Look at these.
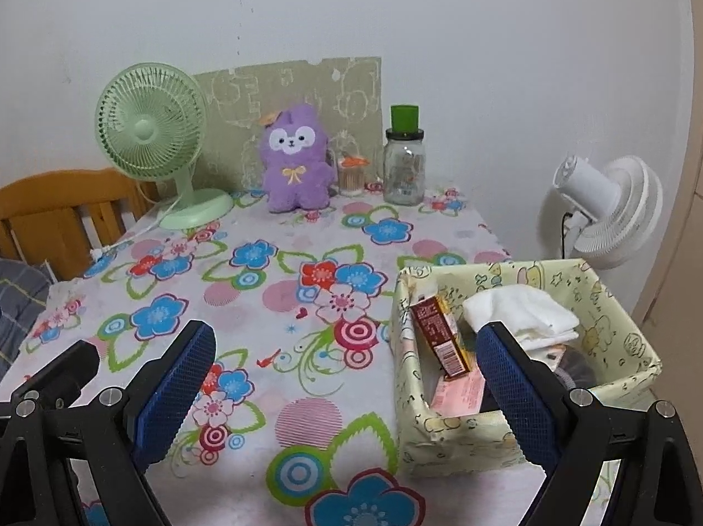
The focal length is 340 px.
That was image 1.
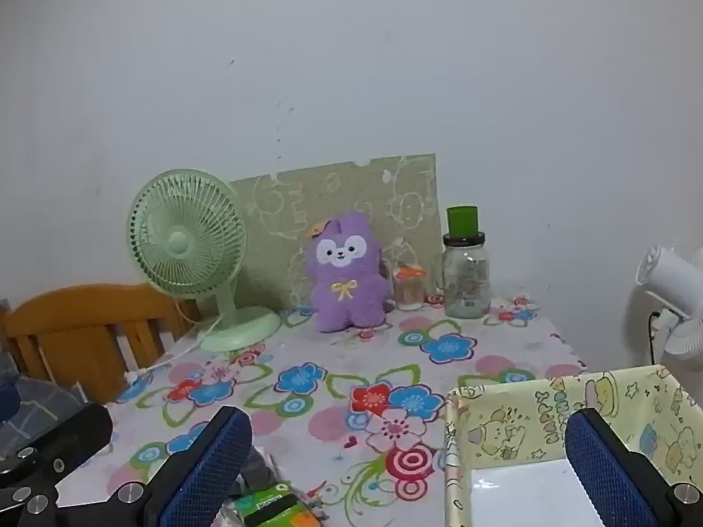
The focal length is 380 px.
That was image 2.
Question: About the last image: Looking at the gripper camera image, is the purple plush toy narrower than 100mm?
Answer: no

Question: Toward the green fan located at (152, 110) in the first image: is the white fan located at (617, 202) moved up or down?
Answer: up

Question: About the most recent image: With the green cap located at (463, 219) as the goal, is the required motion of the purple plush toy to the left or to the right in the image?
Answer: right

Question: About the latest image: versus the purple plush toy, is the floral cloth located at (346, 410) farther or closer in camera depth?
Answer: closer

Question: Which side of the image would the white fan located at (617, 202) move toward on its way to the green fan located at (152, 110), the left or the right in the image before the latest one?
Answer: left

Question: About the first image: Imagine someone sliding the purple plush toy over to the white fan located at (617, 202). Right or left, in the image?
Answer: right

